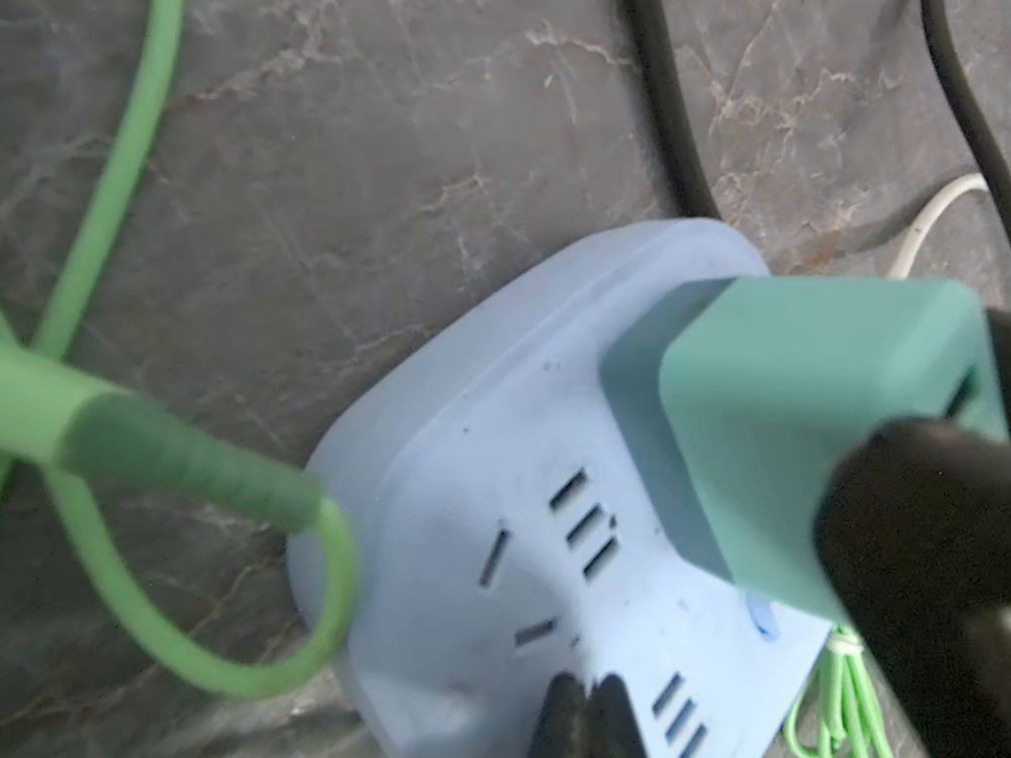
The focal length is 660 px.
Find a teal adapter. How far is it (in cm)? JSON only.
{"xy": [775, 419], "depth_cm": 7.7}
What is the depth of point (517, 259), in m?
0.128
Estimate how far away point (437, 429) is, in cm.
8.5
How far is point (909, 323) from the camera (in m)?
0.074
